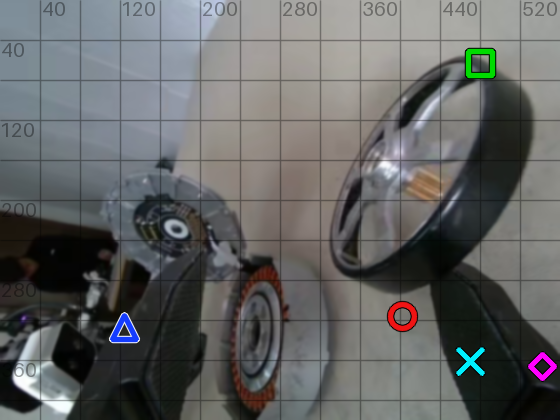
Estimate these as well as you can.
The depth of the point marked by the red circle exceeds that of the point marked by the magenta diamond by 7.4 cm.
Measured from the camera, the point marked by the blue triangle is 6.9 cm away.
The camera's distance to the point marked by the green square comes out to 8.2 cm.
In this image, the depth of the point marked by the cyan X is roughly 7.5 cm.
